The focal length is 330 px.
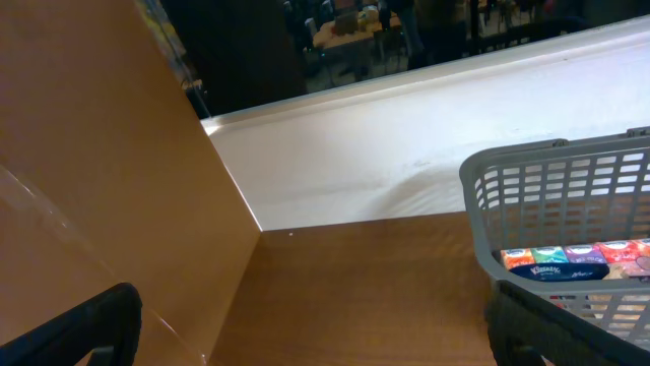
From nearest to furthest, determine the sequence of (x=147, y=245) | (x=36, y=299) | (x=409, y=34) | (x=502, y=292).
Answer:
(x=502, y=292), (x=36, y=299), (x=147, y=245), (x=409, y=34)

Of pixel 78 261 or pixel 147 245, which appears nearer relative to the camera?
pixel 78 261

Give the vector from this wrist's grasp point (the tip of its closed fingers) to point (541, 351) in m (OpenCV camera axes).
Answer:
(0.049, 0.004, -0.022)

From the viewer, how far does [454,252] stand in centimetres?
77.9

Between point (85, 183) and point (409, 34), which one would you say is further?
point (409, 34)

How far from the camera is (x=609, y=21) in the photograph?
621 mm

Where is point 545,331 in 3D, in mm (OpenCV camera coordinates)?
(48, 32, 71)

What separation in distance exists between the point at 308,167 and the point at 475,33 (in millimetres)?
488

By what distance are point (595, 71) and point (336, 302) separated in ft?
2.316

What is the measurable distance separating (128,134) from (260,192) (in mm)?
398

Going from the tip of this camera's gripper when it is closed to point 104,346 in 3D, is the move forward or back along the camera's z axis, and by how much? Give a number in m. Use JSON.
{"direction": "back", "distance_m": 0.024}

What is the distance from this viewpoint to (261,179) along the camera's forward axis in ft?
3.037

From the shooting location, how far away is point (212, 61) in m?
0.810

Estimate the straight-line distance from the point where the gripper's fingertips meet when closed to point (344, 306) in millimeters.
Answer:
706

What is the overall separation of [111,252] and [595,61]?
3.079ft

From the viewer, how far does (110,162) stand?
58.3 cm

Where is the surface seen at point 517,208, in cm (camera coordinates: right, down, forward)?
(37.6, 5.0, 64.6)

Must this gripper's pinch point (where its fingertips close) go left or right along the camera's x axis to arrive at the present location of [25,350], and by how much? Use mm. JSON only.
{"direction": "left", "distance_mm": 54}

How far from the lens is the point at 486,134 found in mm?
732

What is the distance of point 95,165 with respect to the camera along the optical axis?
1.828 ft

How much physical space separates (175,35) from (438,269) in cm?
83.1

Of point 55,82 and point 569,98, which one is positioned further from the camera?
point 569,98

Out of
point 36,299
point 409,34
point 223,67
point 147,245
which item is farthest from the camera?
point 223,67

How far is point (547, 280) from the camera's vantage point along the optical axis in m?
0.580

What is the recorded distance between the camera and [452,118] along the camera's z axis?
72.2 cm

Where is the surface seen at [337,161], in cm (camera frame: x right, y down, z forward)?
(2.8, -5.7, 84.2)

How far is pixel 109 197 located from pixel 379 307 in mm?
576
